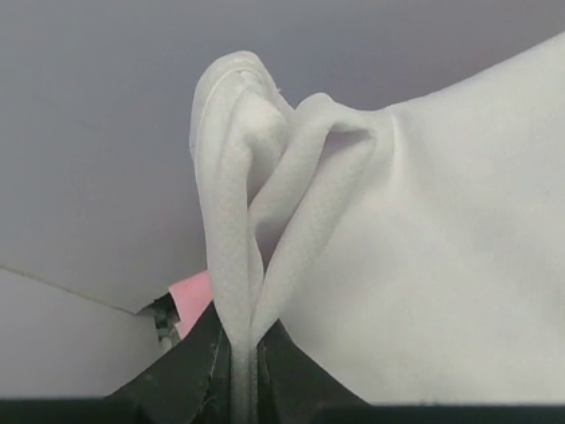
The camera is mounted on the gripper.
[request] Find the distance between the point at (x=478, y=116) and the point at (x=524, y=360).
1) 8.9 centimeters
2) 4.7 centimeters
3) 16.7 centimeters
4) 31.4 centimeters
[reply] 1
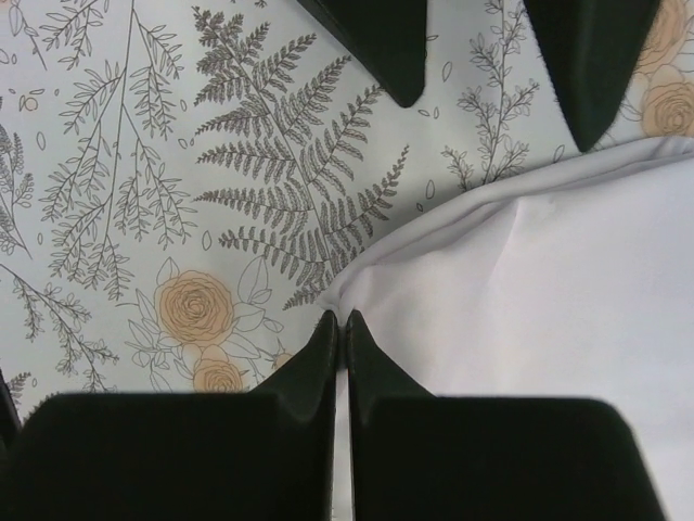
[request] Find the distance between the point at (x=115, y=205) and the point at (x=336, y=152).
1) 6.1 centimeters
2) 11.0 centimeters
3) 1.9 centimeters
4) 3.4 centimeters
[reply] 2
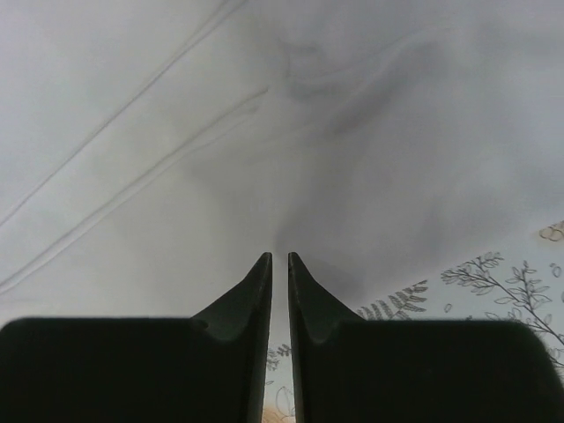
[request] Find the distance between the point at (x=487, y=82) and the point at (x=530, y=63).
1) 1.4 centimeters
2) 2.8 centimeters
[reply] 1
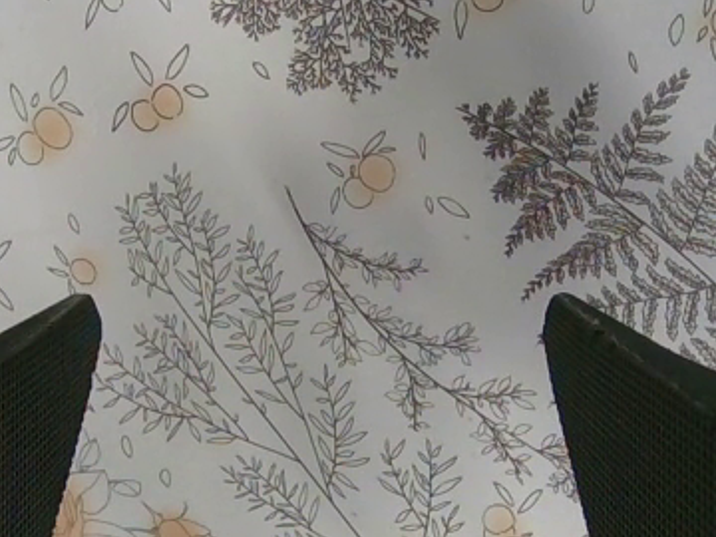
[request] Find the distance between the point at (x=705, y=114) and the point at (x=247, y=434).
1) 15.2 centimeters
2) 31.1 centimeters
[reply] 1
